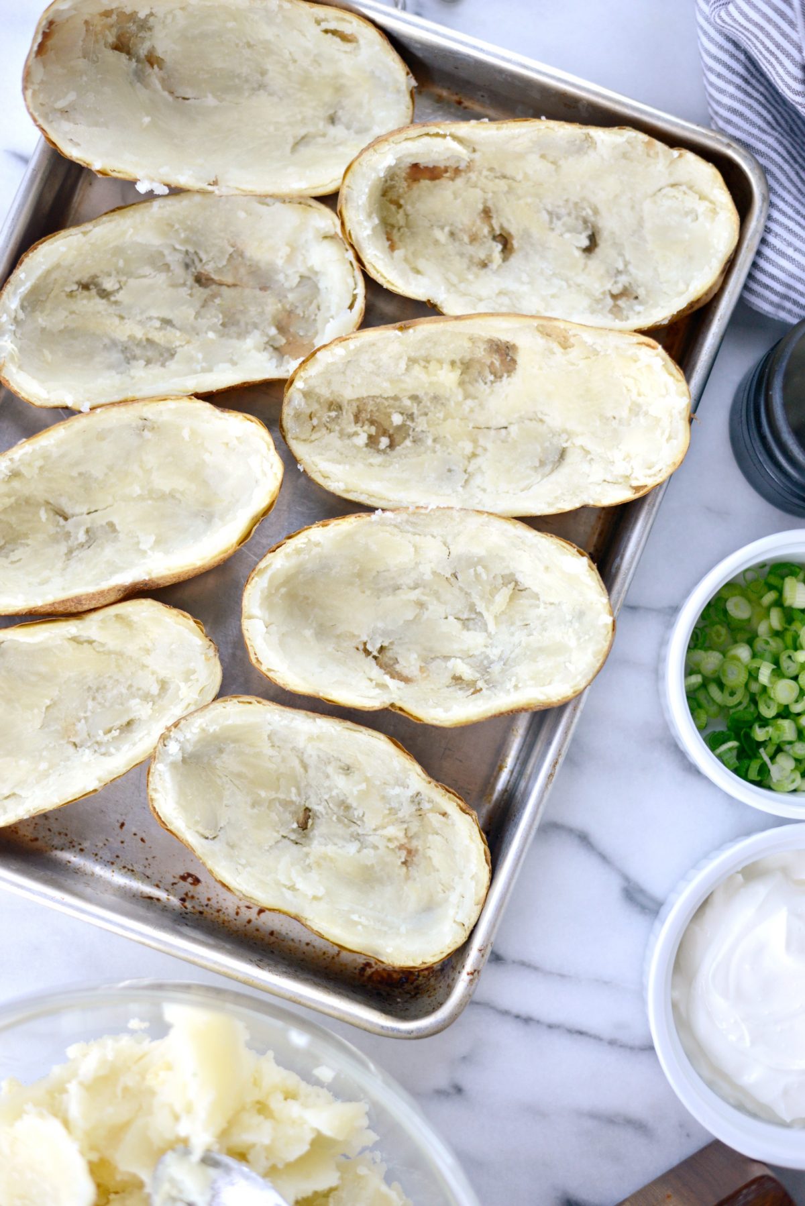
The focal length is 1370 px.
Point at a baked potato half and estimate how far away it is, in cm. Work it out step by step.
Position in the image: (489, 416)
Opposite edges: (282, 412), (688, 416)
Size in the image = sqrt((688 - 282)**2 + (416 - 412)**2) = 406 px
True size ~ 13.3 cm
Depth = focal length * true size / size in the image = 1370 * 13.3 / 406 = 44.9 cm
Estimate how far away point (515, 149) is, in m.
0.449
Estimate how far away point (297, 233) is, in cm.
46.0
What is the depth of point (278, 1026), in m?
0.428
